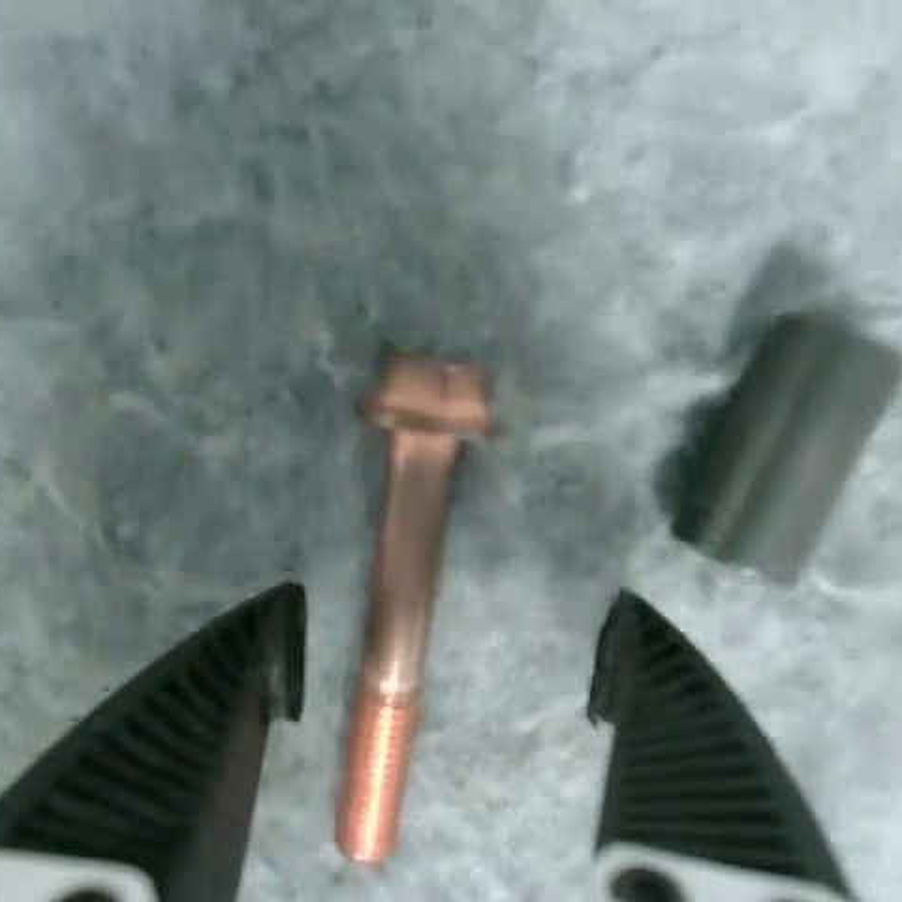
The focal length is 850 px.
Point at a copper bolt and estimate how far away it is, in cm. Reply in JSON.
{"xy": [431, 403], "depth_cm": 11.4}
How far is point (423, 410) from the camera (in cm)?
11.4
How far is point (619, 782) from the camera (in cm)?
8.7
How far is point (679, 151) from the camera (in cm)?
12.1
